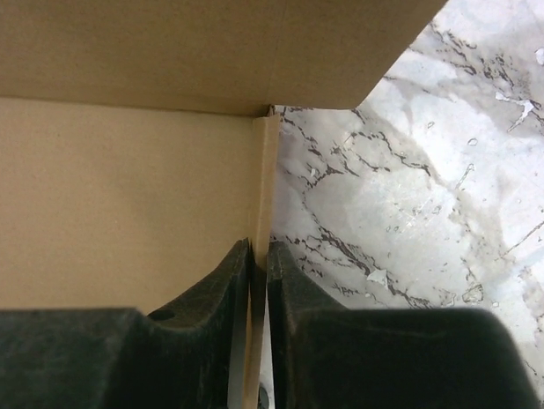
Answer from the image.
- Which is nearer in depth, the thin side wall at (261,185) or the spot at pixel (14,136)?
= thin side wall at (261,185)
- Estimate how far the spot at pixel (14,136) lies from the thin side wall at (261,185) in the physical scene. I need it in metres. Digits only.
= 0.109
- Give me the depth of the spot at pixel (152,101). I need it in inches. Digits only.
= 5.2
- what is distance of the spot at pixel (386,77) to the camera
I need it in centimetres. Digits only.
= 13.9
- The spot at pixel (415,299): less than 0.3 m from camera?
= Yes.
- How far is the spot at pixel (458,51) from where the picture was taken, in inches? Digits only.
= 5.3
